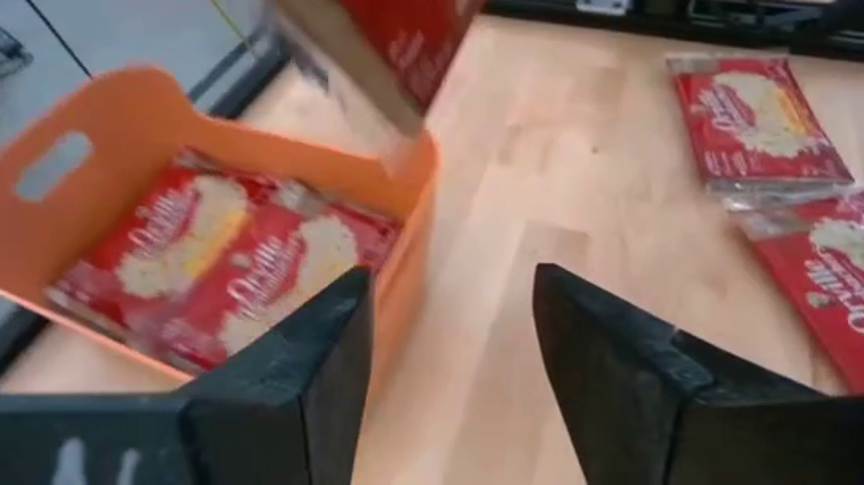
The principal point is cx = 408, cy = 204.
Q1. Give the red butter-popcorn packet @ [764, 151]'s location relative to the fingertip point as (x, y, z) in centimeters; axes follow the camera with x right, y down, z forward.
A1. (27.0, -6.1, 29.0)

